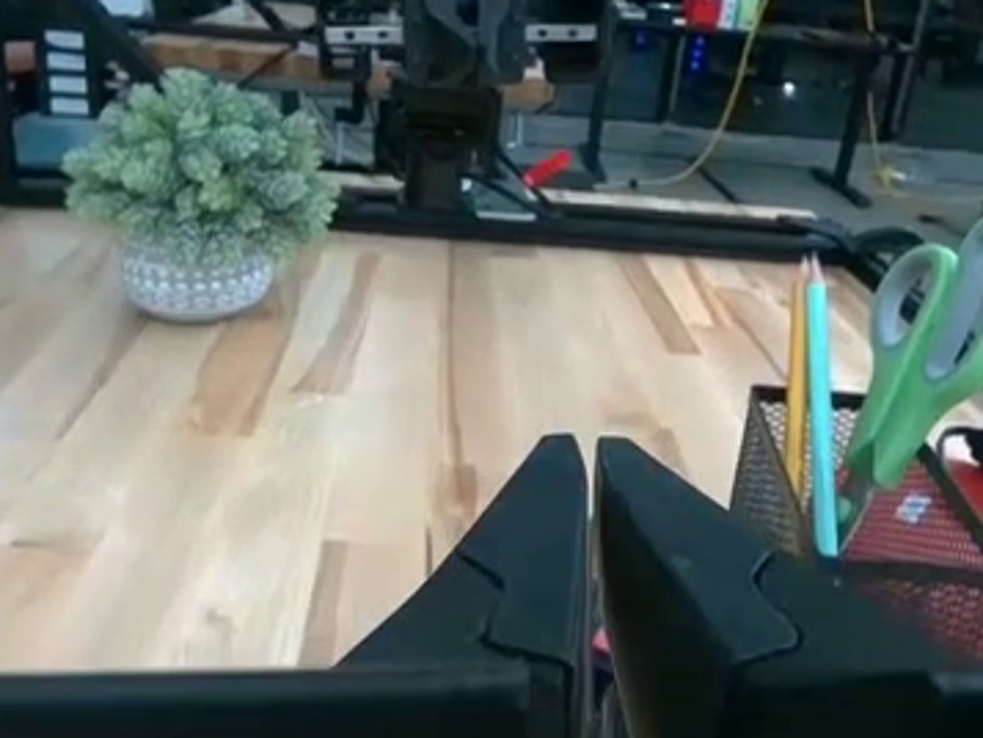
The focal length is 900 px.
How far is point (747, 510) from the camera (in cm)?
32.4
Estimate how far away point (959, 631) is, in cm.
23.5
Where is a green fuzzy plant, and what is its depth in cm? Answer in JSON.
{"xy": [199, 177], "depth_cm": 49.1}
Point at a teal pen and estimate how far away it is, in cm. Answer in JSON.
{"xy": [821, 488], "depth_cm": 29.3}
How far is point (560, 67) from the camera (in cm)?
59.7
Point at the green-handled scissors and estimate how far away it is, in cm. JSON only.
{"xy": [940, 353], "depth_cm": 29.6}
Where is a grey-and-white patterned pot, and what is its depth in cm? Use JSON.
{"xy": [185, 293], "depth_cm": 52.9}
